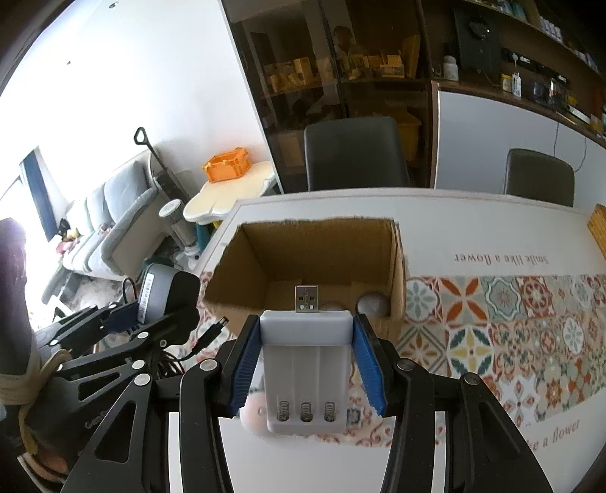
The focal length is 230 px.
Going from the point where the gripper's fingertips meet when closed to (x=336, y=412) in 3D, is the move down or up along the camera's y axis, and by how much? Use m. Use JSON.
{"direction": "down", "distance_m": 0.044}

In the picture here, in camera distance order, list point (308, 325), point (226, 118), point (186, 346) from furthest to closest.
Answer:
point (226, 118), point (186, 346), point (308, 325)

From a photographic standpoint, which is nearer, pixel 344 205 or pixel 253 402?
pixel 253 402

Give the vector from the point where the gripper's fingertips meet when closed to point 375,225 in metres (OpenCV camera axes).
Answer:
(0.090, -0.084, 0.168)

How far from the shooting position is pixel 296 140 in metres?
1.158

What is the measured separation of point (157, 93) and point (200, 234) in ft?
4.047

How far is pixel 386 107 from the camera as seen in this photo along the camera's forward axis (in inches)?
37.19

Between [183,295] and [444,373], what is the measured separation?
1.132 feet

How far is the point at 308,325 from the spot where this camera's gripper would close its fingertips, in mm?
24

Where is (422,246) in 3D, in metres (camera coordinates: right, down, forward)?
(0.238, -0.030, 0.437)

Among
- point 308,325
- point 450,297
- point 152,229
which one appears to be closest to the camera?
point 308,325

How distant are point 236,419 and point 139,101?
222.5 centimetres

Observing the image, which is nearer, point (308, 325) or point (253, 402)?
point (308, 325)

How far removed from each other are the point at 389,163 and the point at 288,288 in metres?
0.667

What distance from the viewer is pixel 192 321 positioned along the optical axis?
14.2cm

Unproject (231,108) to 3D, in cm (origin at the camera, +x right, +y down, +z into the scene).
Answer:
(-51.1, -103.2, 127.4)

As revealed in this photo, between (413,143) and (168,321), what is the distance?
1253mm

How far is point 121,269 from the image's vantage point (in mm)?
1382

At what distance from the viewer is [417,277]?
0.393 m

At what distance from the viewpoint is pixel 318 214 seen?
22.78 inches

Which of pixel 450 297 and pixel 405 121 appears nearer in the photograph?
pixel 450 297

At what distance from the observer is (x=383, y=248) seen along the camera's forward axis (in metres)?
0.324

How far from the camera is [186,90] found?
1.169 m

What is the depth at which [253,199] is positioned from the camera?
0.703 metres

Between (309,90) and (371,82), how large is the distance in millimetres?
304

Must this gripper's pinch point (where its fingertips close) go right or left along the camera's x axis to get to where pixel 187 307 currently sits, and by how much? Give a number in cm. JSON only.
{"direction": "left", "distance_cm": 8.2}

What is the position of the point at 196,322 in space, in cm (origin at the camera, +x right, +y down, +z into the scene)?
(-7.7, 4.3, 14.6)
